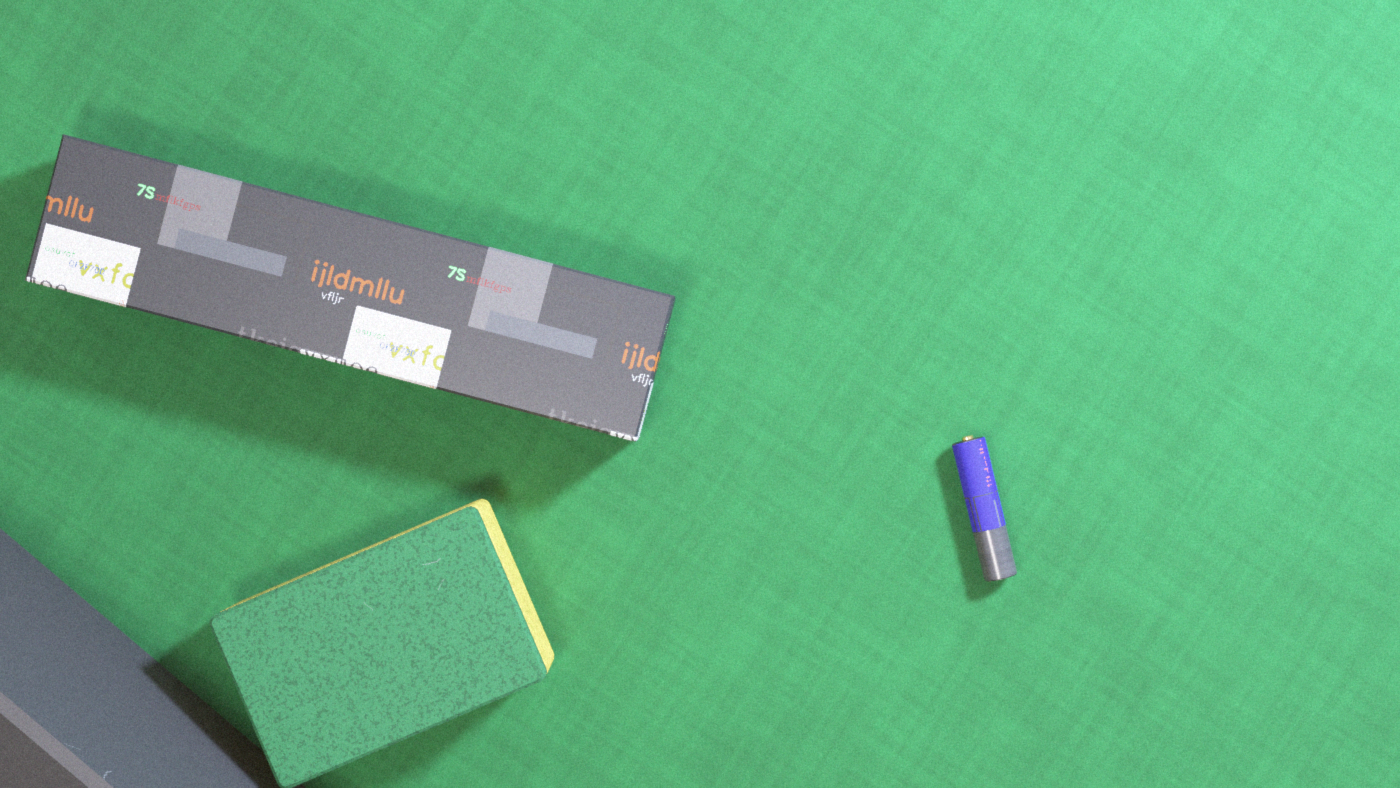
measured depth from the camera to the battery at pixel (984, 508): 66.6 centimeters
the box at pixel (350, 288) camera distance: 64.1 centimeters
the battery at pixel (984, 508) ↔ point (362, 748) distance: 20.2 centimeters
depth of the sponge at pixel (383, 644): 63.8 centimeters
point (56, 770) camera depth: 67.5 centimeters
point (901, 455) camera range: 67.7 centimeters
